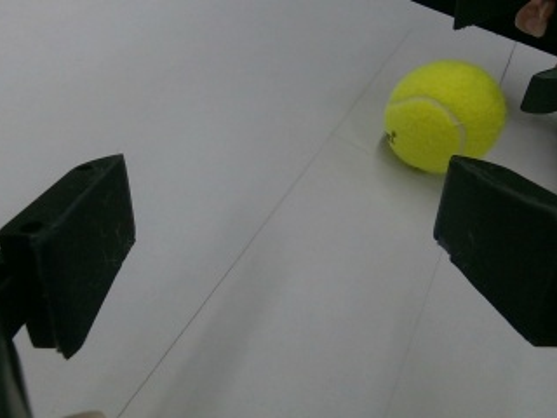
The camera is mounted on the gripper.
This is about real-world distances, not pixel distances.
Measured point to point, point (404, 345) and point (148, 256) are 13 cm apart.
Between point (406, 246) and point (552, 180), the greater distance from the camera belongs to point (552, 180).
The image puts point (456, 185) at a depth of 8 cm.
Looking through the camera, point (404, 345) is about 18 cm away.
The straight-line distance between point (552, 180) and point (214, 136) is 24 cm.
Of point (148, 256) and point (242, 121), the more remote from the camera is point (242, 121).
